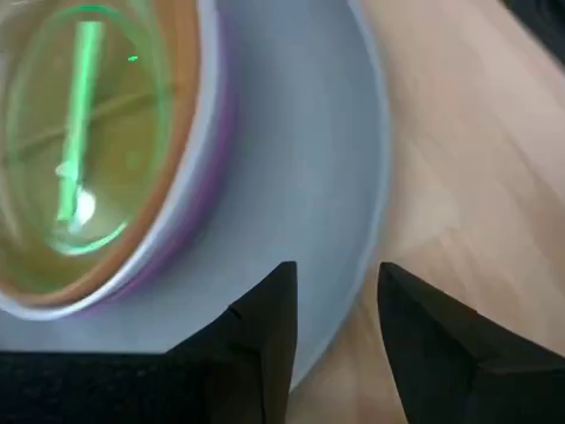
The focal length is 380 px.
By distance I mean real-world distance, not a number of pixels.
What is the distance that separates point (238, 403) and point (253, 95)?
0.15 m

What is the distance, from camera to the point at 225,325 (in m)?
0.07

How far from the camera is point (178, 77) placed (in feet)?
0.52

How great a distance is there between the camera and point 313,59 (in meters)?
0.17

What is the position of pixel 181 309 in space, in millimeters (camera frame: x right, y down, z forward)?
(-47, 45, 178)

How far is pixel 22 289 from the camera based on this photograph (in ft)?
0.60

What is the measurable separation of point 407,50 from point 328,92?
36 mm

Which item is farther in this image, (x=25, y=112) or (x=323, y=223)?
(x=25, y=112)

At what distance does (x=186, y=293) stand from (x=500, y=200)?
0.14 m

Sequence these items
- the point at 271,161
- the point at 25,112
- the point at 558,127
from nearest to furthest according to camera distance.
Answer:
the point at 558,127, the point at 271,161, the point at 25,112

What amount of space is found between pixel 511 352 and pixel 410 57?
0.433ft

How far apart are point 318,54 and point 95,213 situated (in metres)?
0.13

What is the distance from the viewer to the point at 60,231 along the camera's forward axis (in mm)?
198

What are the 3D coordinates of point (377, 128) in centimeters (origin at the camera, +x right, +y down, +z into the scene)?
(3.8, -3.3, 15.2)

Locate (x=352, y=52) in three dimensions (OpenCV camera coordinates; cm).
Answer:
(3.0, -6.8, 16.1)

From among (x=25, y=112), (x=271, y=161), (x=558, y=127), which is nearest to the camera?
(x=558, y=127)

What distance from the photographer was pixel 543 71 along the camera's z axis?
134 mm

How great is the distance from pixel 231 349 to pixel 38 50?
9.71 inches

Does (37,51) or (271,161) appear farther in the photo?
(37,51)

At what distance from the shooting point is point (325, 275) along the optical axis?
150mm

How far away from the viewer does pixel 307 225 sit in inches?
6.20

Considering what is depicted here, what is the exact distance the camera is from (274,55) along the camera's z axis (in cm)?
17.7

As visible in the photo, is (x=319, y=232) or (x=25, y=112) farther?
(x=25, y=112)
